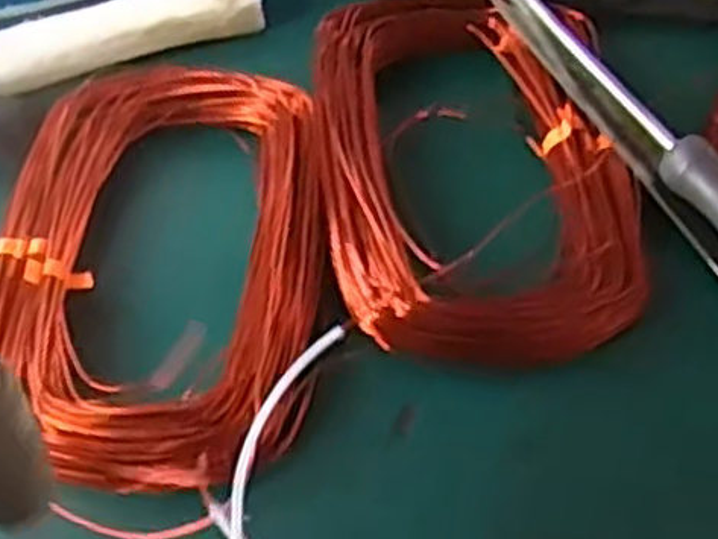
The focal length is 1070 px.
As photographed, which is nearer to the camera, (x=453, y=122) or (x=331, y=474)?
(x=331, y=474)

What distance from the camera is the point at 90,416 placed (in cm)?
36.2

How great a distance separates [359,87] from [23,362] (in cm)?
16.3

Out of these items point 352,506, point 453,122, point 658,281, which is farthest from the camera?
point 453,122

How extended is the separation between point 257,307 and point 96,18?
0.17 meters

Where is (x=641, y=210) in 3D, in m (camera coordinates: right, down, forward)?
(0.106, -0.022, 0.397)

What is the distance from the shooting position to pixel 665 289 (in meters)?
0.39

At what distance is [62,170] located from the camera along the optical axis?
0.42 metres

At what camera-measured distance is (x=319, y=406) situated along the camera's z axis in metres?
0.37

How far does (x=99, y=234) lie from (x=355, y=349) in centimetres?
13.0

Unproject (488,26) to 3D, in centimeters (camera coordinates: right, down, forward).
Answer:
(5.4, -10.1, 44.3)

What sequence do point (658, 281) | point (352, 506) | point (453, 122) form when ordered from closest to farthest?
point (352, 506)
point (658, 281)
point (453, 122)

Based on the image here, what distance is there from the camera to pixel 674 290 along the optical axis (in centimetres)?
38.8

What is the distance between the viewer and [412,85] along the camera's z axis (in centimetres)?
44.7

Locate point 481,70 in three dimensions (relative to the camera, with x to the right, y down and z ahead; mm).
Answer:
(51, -83, 445)

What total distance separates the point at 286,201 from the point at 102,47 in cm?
12.1

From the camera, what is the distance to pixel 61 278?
0.39 metres

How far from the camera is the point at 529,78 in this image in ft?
1.43

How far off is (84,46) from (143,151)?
52 mm

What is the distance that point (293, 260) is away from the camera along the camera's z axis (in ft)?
1.28

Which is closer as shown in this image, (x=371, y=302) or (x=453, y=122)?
(x=371, y=302)

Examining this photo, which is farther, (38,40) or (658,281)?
(38,40)

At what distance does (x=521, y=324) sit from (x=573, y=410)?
3.5 cm
